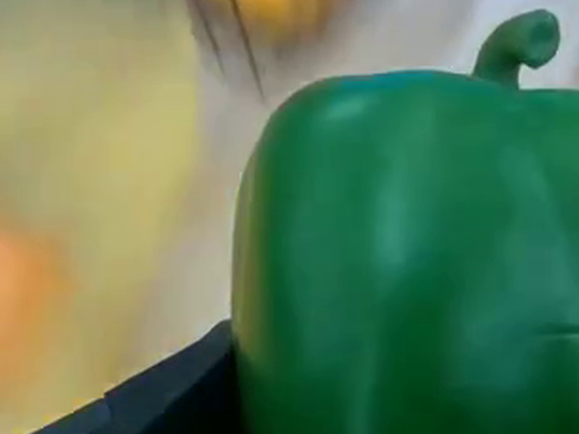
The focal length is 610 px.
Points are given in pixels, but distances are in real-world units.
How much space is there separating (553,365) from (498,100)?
35 millimetres

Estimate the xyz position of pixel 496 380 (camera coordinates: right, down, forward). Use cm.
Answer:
(2.3, 1.8, 6.4)

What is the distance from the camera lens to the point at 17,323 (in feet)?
0.73

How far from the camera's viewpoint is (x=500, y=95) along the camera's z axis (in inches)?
3.09

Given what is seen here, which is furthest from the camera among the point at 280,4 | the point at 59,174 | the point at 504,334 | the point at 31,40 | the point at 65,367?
the point at 31,40

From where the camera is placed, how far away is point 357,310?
70mm

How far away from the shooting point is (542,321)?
0.06 meters

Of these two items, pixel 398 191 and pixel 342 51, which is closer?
pixel 398 191

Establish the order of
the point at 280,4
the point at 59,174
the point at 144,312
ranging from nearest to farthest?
the point at 144,312 → the point at 59,174 → the point at 280,4

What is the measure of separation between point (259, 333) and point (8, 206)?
0.26m

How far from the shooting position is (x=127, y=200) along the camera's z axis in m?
0.30

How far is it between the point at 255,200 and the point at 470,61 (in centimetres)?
29.5

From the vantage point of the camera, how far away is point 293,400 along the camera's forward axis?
7.5 cm

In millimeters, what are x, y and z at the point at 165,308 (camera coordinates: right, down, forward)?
(-51, 39, 272)

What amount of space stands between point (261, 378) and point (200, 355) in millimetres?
17

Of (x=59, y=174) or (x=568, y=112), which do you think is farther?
(x=59, y=174)

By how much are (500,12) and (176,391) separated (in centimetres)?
35.3

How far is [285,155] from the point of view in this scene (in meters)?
0.08

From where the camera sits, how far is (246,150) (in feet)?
1.04

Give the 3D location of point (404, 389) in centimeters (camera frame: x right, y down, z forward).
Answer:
(1.3, 1.9, 6.7)

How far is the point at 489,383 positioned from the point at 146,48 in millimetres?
327

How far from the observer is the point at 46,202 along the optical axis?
304 mm

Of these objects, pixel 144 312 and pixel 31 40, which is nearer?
pixel 144 312
